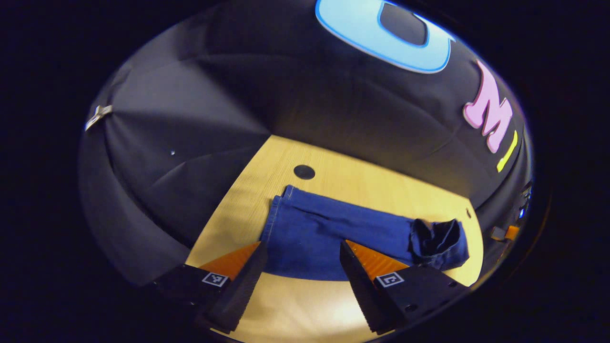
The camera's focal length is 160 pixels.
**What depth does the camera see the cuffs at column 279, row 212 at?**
About 29.0 cm

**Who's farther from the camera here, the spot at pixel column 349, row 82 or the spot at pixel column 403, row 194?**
The spot at pixel column 403, row 194

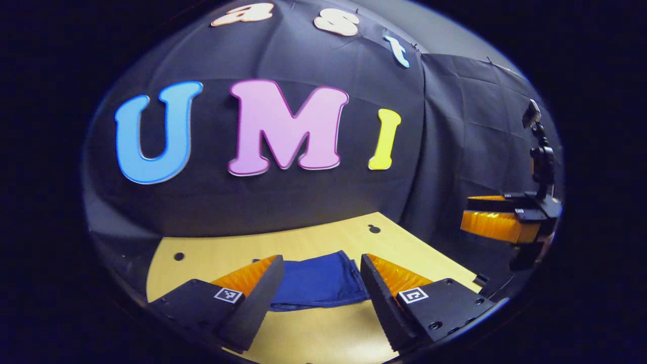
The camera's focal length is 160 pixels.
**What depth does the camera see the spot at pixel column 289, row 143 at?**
About 41.7 cm

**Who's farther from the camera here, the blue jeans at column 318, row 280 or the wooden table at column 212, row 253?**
The wooden table

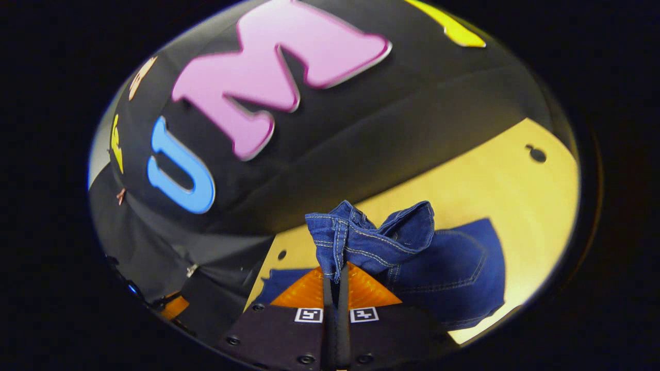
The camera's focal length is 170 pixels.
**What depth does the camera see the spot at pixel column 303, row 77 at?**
About 25.4 cm

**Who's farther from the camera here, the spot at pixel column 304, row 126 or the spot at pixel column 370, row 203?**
The spot at pixel column 370, row 203

